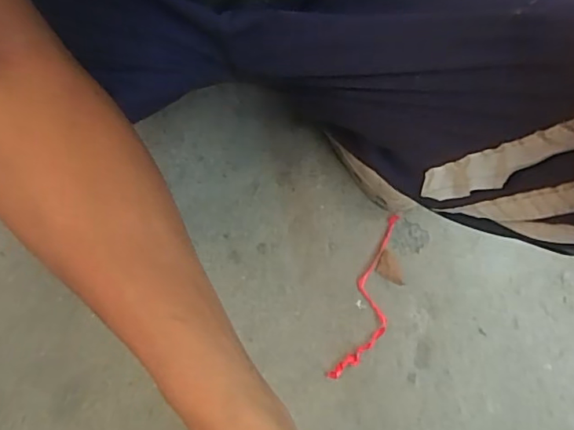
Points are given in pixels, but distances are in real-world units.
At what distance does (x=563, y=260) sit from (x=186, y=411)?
22.47 inches

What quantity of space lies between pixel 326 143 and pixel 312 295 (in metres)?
0.20

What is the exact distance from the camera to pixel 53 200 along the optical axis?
24.3cm

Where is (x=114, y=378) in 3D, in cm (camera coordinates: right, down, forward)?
(-19.9, 18.9, 58.7)

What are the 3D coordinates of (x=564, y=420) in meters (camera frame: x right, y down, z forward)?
(0.319, 0.237, 0.609)

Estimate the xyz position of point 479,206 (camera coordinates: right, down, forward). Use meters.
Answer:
(0.109, -0.005, 0.297)

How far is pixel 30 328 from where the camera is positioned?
589mm

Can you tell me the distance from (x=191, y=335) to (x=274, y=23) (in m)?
0.23

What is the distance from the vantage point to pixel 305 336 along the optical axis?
0.61 m

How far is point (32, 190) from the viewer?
24.2cm

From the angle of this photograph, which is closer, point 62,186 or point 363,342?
point 62,186

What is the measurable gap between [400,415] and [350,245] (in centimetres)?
20.4

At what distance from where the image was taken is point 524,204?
279 mm

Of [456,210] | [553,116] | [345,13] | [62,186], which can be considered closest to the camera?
[62,186]

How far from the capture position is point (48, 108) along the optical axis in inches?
9.87

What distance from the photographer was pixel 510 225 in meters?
0.30

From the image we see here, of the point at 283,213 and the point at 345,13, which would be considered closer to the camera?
the point at 345,13

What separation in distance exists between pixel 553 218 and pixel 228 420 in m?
0.19

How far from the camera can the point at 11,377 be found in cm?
57.9

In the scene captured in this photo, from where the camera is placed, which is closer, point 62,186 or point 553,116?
point 62,186

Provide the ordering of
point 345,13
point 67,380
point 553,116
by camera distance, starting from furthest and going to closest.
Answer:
point 67,380 > point 345,13 > point 553,116

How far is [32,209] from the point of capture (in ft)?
0.80

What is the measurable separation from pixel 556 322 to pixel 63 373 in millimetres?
586
